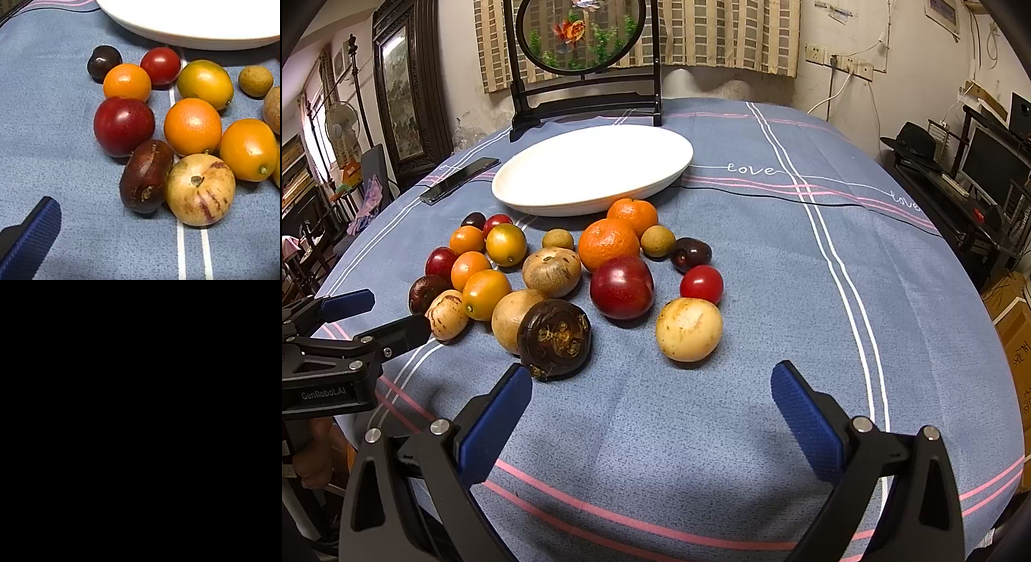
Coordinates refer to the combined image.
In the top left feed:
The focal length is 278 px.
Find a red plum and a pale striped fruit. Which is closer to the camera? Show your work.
Red plum: at (123, 126), depth ≈ 16.1 cm
Pale striped fruit: at (201, 189), depth ≈ 13.9 cm
Comparison: 13.9 < 16.1
Closer: pale striped fruit
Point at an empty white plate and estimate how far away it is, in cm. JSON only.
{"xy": [202, 1], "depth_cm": 32.6}
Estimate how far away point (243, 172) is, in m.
0.15
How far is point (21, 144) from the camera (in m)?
0.18
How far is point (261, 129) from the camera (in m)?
0.16
